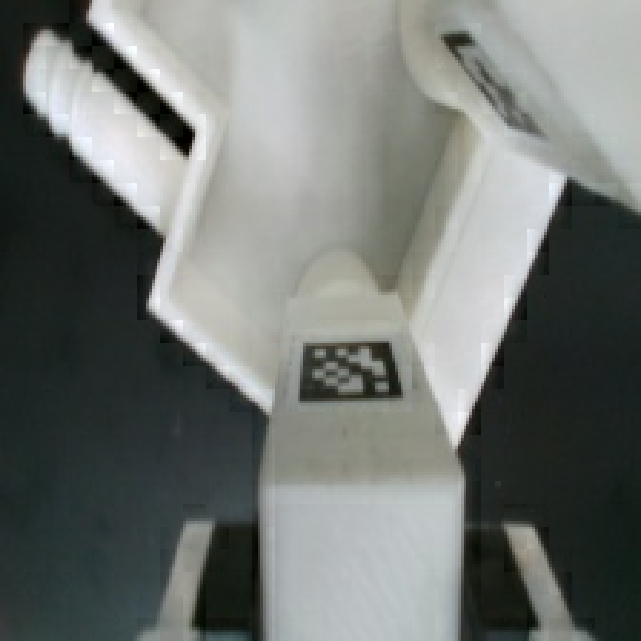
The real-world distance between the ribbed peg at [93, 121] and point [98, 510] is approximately 8.4 centimetres.
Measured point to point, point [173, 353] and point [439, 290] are 9.1 centimetres apart.
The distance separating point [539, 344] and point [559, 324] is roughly 0.8 centimetres.
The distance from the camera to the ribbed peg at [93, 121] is 12.5 centimetres.
